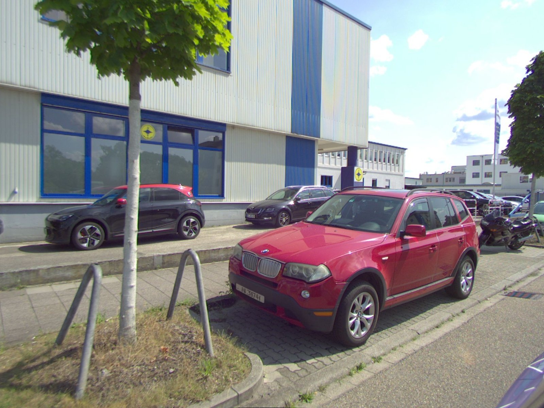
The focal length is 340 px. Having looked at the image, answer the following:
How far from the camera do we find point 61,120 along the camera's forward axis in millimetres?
14633

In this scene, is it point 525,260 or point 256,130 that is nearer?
point 525,260

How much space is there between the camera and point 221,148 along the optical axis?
44.3ft

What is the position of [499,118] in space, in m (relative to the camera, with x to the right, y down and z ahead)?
(14.00, -5.05, 20.91)

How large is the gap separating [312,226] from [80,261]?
4.98 meters

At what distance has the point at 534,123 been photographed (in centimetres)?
1139

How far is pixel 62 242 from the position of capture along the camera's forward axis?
792 cm

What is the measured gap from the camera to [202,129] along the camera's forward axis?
42.1 ft

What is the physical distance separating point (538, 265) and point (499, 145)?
16.3 metres

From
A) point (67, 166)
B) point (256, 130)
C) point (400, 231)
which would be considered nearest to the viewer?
point (400, 231)

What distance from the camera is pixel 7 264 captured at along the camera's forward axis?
6383 mm

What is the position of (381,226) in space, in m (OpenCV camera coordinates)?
(1.36, 0.27, 4.23)

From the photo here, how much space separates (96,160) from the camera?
10.6m

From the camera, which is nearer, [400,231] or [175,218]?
[400,231]

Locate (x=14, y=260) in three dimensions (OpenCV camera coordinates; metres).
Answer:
(-5.15, 1.09, 6.69)

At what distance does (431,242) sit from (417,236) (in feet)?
0.92

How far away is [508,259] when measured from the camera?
339 inches

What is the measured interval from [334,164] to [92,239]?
3283 centimetres

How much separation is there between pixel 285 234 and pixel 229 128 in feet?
33.8

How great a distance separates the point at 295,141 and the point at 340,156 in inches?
960

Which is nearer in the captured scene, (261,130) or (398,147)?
(261,130)

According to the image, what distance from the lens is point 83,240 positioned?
8.23m

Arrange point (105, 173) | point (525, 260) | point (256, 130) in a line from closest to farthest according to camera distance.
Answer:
point (525, 260), point (105, 173), point (256, 130)
